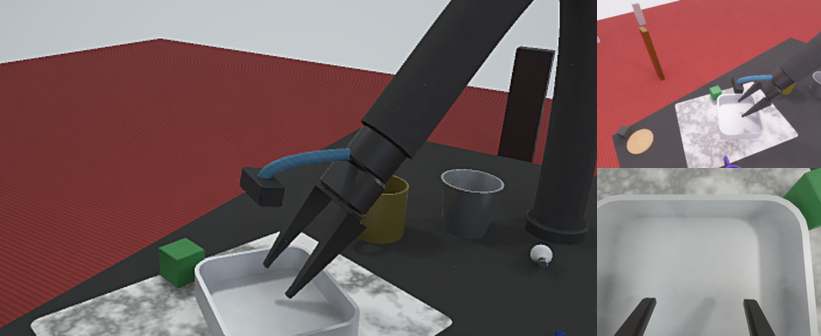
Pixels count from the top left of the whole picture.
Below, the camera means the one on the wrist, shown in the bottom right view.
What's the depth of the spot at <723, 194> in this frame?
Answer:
11.2 centimeters.
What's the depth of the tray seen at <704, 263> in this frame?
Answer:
13.6 centimeters.
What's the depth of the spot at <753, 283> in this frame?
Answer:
13.2 centimeters.
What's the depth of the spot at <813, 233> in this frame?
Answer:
14.0 centimeters.
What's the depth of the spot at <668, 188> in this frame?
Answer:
15.4 centimeters.
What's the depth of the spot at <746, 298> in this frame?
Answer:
13.0 centimeters.
